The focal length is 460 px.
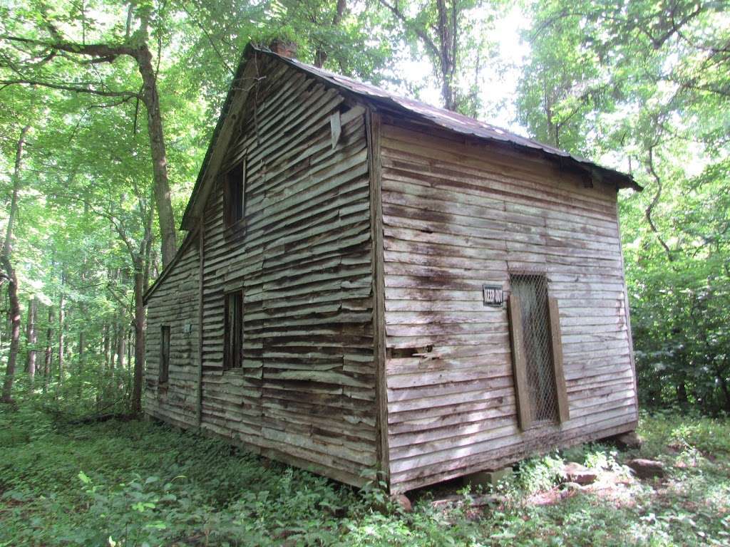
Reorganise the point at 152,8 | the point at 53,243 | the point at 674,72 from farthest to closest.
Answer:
the point at 53,243 → the point at 674,72 → the point at 152,8

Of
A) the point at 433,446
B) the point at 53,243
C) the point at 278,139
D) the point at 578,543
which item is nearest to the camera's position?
the point at 578,543

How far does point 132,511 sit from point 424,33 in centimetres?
2088

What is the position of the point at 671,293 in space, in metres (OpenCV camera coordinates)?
(8.02, 0.53, 11.94)

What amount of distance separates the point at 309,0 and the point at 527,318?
12051mm

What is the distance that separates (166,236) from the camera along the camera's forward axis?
13094mm

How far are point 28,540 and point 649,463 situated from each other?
25.4 ft

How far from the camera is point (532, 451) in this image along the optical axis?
6711 millimetres

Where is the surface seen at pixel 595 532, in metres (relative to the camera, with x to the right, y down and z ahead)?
(2.26, 2.54, 4.48)

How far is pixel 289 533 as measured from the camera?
4.76m

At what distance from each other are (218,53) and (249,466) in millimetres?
8645

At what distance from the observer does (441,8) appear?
18922mm

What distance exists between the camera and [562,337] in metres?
7.45

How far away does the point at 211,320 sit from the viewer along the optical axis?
32.0ft

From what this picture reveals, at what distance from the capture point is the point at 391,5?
67.1 ft

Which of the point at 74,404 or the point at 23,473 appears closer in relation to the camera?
the point at 23,473

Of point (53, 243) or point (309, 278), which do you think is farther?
point (53, 243)

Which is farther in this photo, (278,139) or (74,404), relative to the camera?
(74,404)

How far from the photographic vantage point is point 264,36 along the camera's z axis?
9.68 m

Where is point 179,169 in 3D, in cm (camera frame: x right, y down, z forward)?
(-725, -407, 1783)

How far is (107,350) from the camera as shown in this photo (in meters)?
27.5

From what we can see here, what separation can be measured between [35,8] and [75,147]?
5.55 metres

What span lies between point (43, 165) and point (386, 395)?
18292 millimetres
